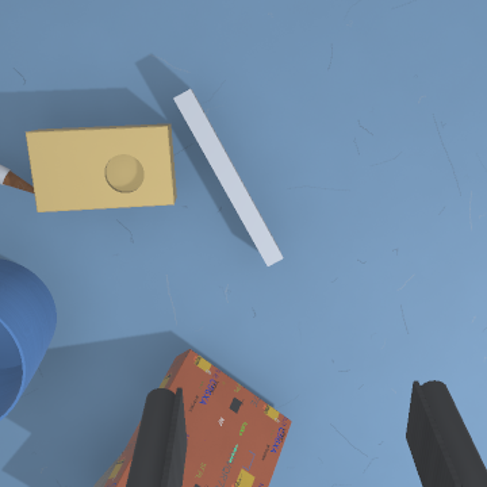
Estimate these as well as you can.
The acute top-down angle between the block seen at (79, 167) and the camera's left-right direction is 3 deg.
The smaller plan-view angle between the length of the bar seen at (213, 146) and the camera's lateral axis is 61 deg.
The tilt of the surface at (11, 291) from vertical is 1 deg.
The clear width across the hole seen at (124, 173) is 0.8 inches.
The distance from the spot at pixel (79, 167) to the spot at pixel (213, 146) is 2.7 inches.
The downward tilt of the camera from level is 75 deg.
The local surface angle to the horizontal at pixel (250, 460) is 49 deg.
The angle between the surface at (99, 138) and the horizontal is 0 deg.
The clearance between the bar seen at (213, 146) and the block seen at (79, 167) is 0.4 inches.
